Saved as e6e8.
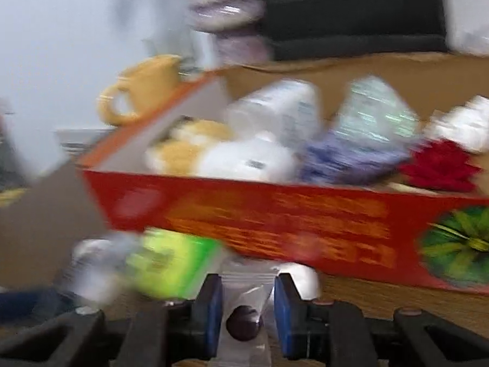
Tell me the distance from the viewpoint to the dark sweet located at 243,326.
12.5 centimeters
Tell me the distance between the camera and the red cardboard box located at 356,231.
21.1 centimeters
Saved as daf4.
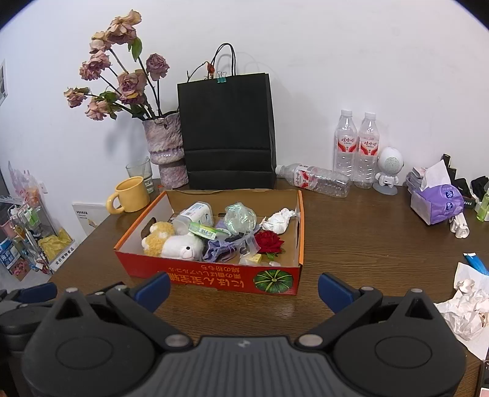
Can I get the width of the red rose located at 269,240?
5.2 centimeters
